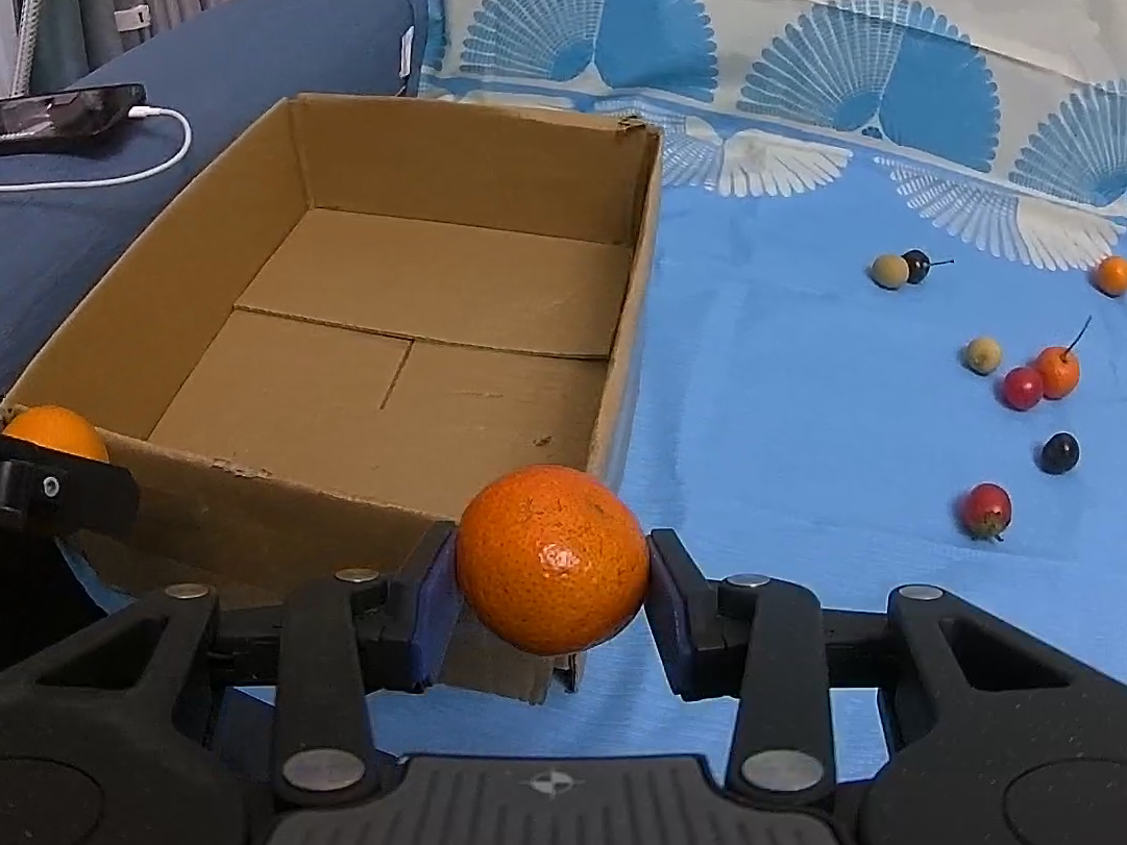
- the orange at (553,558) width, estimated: 3.4 centimetres.
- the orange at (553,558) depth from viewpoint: 12.4 centimetres.
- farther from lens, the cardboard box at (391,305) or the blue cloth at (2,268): The cardboard box.
